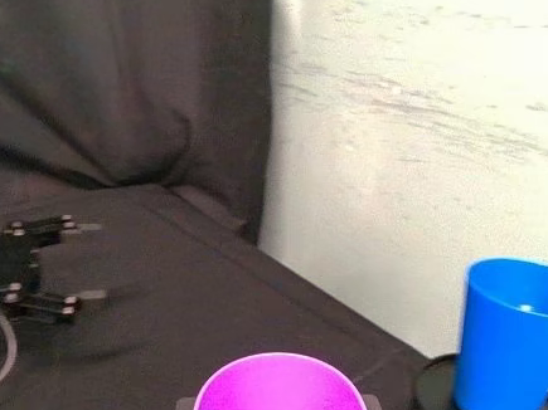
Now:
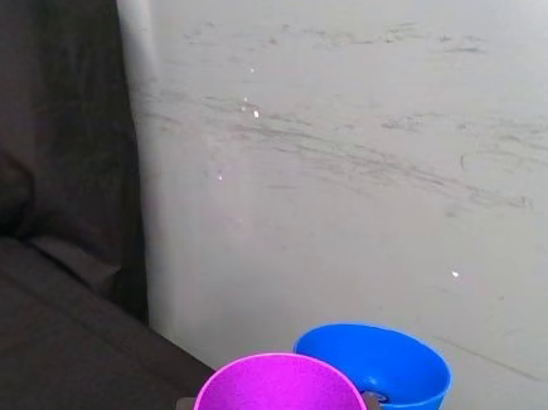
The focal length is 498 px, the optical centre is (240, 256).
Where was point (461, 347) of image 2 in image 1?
out of view
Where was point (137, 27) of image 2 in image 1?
[287, 2]
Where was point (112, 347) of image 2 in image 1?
[260, 280]
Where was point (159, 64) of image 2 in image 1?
[303, 38]
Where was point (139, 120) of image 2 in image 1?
[274, 89]
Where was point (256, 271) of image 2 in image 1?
[373, 238]
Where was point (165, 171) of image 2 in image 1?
[294, 139]
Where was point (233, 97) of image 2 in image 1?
[375, 73]
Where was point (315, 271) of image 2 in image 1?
[434, 241]
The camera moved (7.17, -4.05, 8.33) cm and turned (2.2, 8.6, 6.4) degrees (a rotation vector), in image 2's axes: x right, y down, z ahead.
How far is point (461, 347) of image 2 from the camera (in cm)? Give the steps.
In image 1: out of view, so can't triangulate
Depth ≈ 57.6 cm
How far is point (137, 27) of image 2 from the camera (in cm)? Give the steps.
In image 1: (287, 2)
Lens distortion: small
Without the rotation = (287, 2) rotated by (-2.2, -8.6, -6.4) degrees = (185, 26)
Disparity in x = 185 - 137 = 48 px
Pixels from centre = 185 - 240 = -55 px
Depth = (focal length · move right - pixels from centre · move ahead) / disparity = (498 · 7.17 - (-55) · 8.33) / 48 = (3570.66 - (-458.15)) / 48 = 4028.81 / 48 = 83.9 cm
